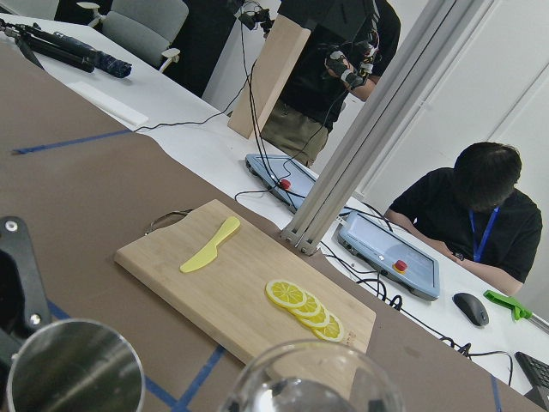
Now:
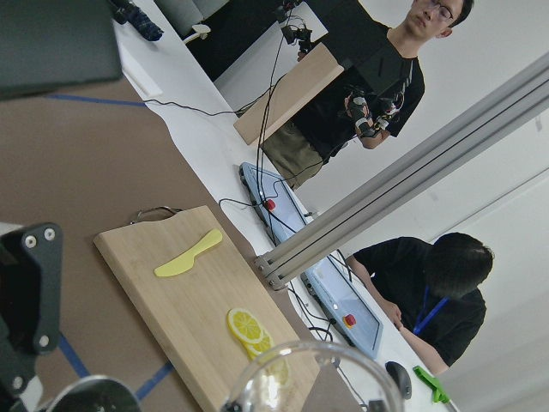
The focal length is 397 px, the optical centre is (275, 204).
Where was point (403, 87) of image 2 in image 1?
[373, 23]
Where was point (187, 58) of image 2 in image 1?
[163, 82]
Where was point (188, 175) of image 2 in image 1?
[190, 179]
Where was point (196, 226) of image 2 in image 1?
[210, 219]
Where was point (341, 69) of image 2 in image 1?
[308, 31]
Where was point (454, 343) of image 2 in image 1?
[520, 257]
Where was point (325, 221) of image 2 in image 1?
[330, 172]
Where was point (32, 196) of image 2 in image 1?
[45, 238]
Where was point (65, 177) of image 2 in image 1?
[72, 213]
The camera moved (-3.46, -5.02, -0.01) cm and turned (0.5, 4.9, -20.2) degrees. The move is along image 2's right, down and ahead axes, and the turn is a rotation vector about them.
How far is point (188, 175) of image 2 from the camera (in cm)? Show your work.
In image 1: (190, 179)
Lens distortion: small
Without the rotation = (190, 179) rotated by (-0.5, -4.9, 20.2) degrees = (168, 148)
Parallax in y = 148 - 175 = -27 px
Pixels from centre = 148 - 204 = -56 px
Depth = (focal length × move down - pixels from centre × move ahead) / parallax = (397 × (-5.02) - (-56) × (-0.01)) / (-27) = (-1992.94 - 0.56) / (-27) = -1993.5 / (-27) = 73.8 cm
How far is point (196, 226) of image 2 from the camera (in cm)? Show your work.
In image 1: (210, 219)
Lens distortion: small
Without the rotation = (210, 219) rotated by (-0.5, -4.9, 20.2) degrees = (173, 193)
Parallax in y = 193 - 226 = -33 px
Pixels from centre = 193 - 204 = -11 px
Depth = (focal length × move down - pixels from centre × move ahead) / parallax = (397 × (-5.02) - (-11) × (-0.01)) / (-33) = (-1992.94 - 0.11) / (-33) = -1993.05 / (-33) = 60.4 cm
